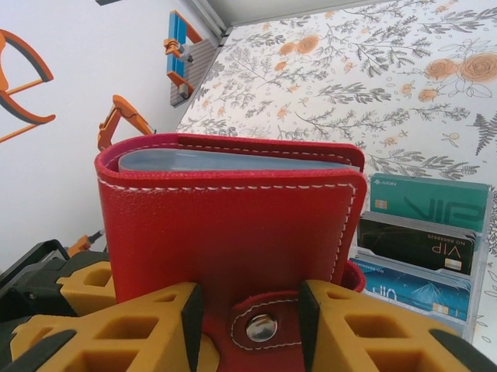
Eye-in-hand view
**Move the end effector until it points at the small red folding leather wallet — how far in each direction, sideways and vertical?**
The sideways and vertical offset from the gripper's axis to the small red folding leather wallet is 0.002 meters to the left and 0.025 meters up.

**Distance of the small red folding leather wallet from the lens?**
The camera depth at the small red folding leather wallet is 0.080 meters.

